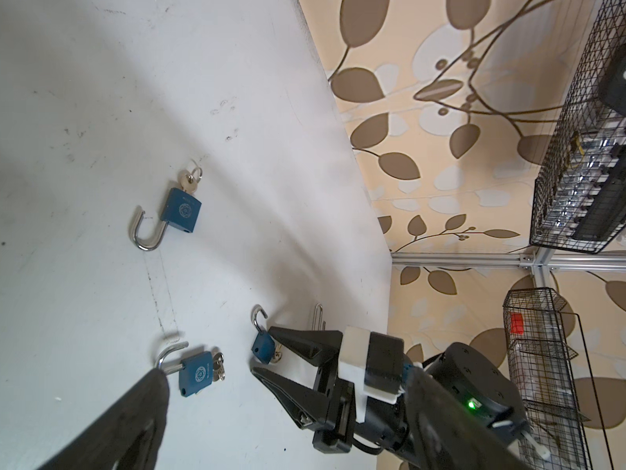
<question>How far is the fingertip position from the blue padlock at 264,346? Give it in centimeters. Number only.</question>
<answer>19.4</answer>
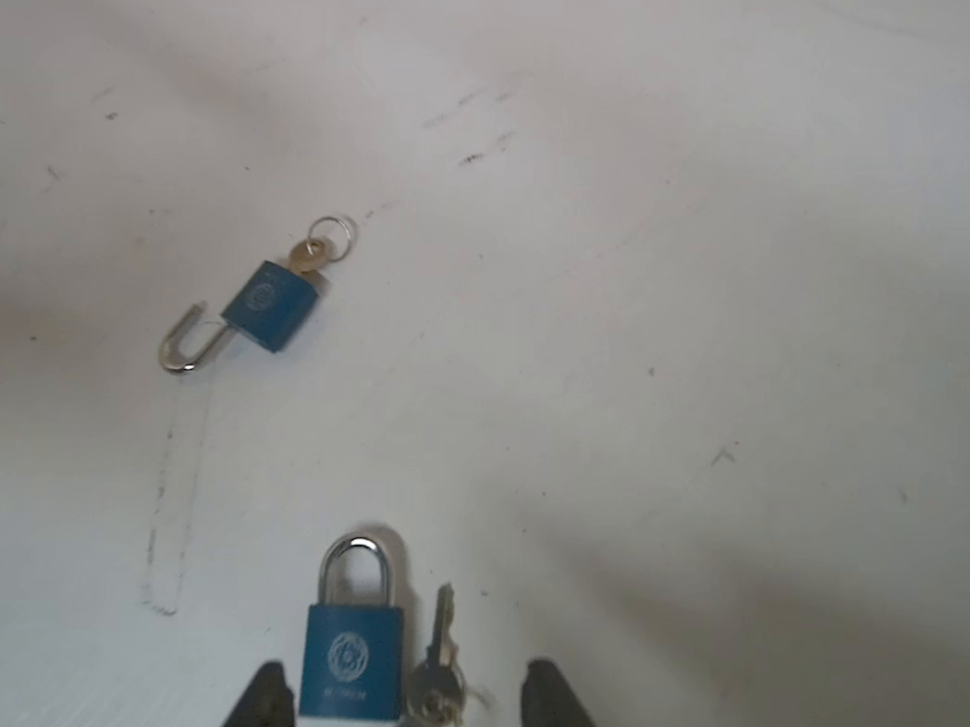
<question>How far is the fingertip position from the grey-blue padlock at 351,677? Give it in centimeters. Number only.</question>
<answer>6.7</answer>
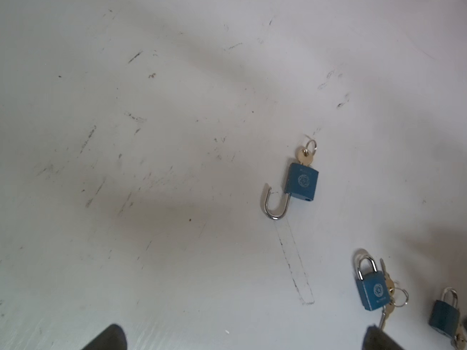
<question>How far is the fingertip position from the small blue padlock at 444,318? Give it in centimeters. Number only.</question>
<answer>22.8</answer>
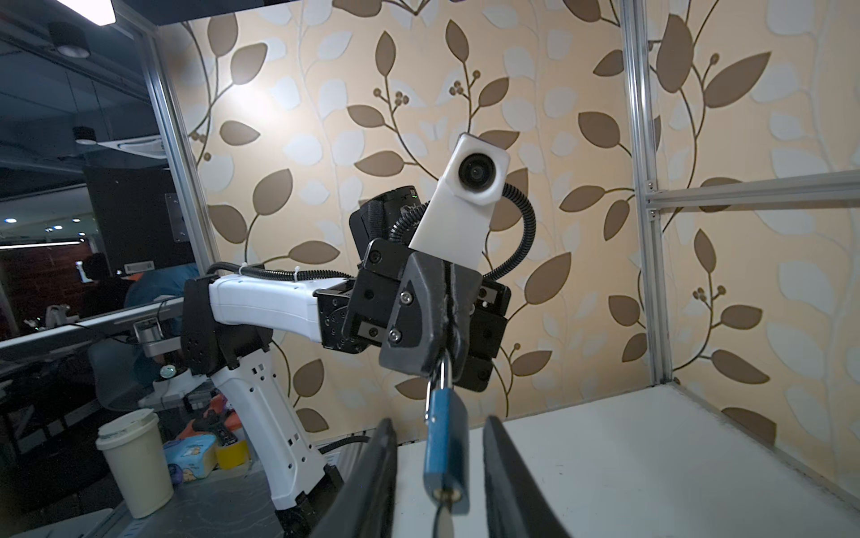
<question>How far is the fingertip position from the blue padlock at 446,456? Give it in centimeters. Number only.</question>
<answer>1.1</answer>
